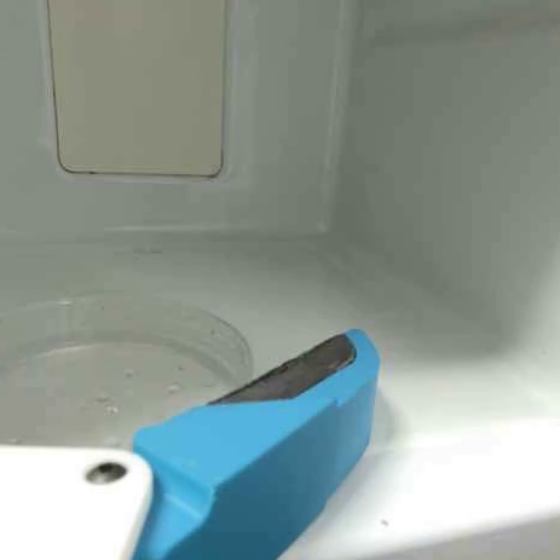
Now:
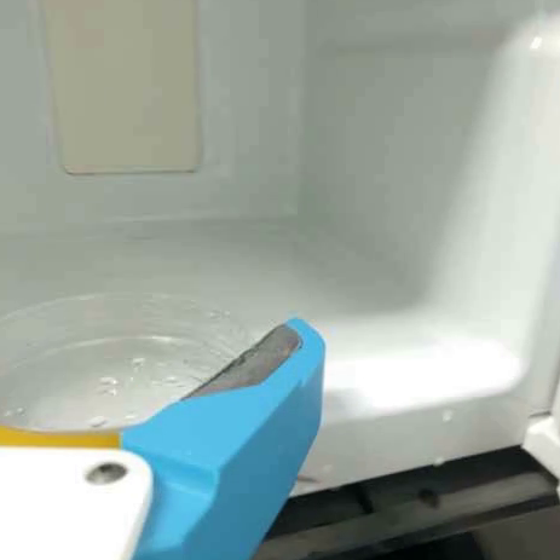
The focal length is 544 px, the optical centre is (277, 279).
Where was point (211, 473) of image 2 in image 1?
moved
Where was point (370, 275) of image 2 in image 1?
[431, 301]
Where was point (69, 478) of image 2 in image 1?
on the gripper
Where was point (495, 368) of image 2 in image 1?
out of view
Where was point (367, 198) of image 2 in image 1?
[427, 204]
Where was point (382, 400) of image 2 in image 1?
[495, 515]
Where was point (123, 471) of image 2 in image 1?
on the gripper
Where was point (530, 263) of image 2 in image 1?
out of view
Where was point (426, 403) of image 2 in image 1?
[554, 517]
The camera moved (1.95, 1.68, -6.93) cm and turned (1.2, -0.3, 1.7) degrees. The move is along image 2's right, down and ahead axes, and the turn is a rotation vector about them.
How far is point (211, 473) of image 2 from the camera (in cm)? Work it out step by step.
In image 1: it moved, so can't triangulate
Estimated depth ≈ 6.9 cm
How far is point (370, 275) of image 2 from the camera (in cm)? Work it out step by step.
In image 1: (431, 301)
Lens distortion: small
Corrected for the turn = (431, 301) rotated by (-1.2, 0.3, -1.7) degrees = (435, 308)
Disparity in x = 435 - 370 = 65 px
Pixels from centre = 435 - 277 = 158 px
Depth = (focal length * move right - pixels from centre * move ahead) / disparity = (544 * 1.95 - 158 * (-6.93)) / 65 = (1060.8 - (-1094.94)) / 65 = 2155.74 / 65 = 33.2 cm
